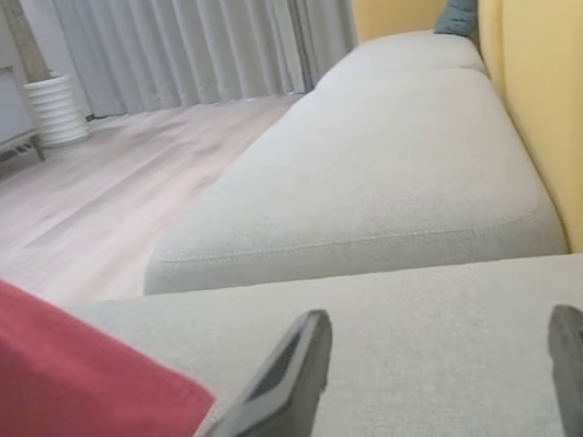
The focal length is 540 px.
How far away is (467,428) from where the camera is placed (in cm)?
27.6

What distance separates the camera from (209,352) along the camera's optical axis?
1.393ft

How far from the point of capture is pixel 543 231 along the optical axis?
627 mm

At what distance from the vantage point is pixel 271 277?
27.33 inches

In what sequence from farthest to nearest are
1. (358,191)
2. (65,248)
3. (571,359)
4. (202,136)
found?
(202,136) > (65,248) > (358,191) > (571,359)

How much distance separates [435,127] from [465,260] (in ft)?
1.322

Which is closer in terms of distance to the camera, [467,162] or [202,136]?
[467,162]

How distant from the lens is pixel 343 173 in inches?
31.68

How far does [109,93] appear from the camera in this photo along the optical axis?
431.9cm

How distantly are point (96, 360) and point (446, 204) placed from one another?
49.0cm

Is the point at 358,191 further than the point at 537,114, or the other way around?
the point at 537,114

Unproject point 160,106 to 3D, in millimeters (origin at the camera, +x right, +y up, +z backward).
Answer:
(-880, 771, -4259)

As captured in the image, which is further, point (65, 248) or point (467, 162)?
point (65, 248)

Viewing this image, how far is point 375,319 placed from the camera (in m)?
0.406

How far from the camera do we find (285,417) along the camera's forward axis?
81 mm

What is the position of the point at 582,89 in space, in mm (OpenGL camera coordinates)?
(308, 144, -543)

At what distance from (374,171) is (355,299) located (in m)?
0.371

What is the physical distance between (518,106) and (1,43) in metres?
3.358

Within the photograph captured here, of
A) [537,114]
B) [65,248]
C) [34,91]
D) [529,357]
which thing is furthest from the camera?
[34,91]

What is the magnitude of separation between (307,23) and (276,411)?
3.913 metres

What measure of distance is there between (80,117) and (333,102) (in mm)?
2690

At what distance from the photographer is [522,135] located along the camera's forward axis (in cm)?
102.2

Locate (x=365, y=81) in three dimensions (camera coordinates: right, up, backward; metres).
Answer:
(0.206, 0.378, -1.538)
